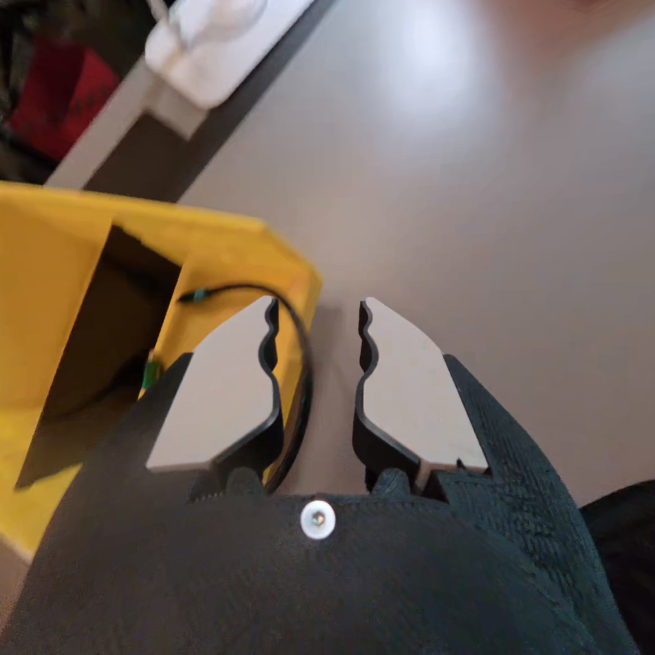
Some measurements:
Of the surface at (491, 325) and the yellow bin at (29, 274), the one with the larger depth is the yellow bin at (29, 274).
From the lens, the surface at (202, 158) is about 304 mm away.
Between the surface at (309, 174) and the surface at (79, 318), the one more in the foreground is the surface at (79, 318).
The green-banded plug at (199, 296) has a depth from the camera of 252 mm.
